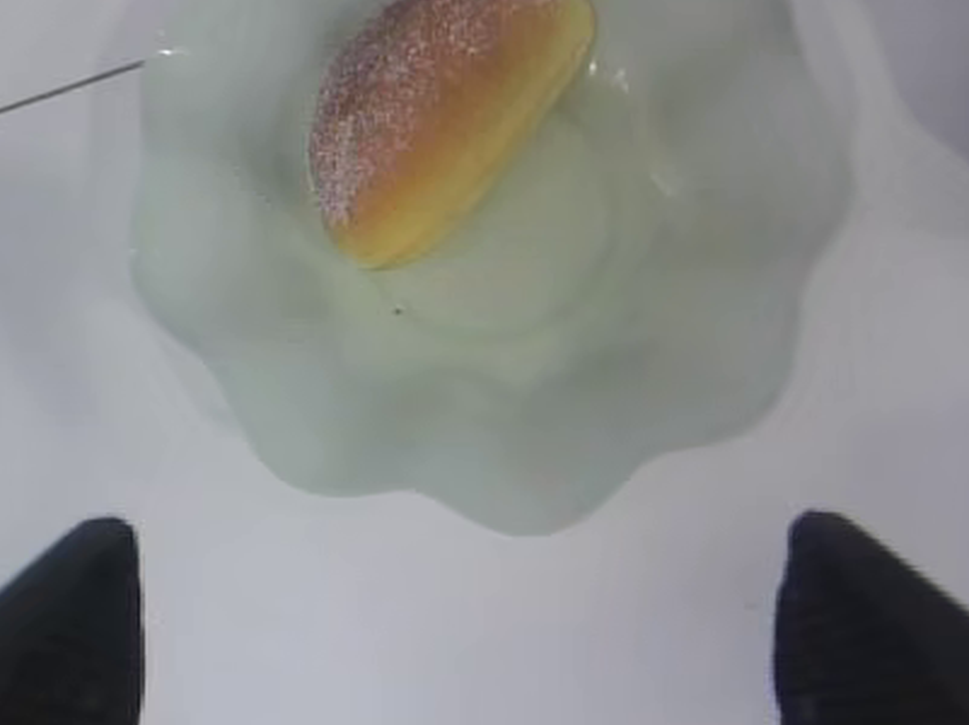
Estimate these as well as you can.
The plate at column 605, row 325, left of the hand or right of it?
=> right
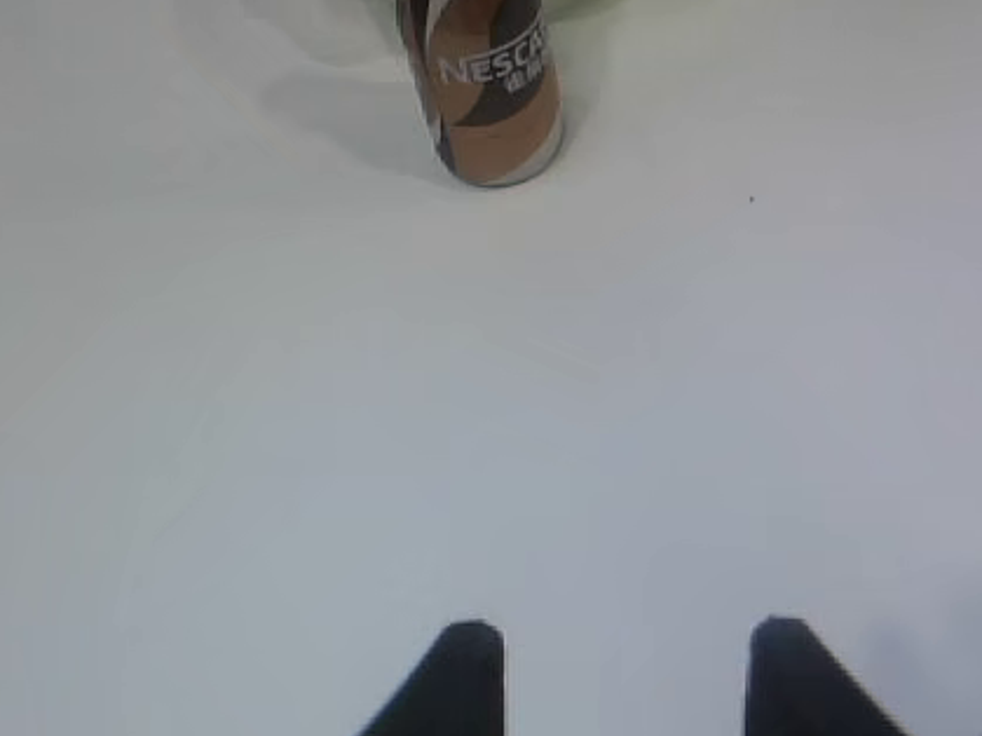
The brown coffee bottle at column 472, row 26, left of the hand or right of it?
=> left
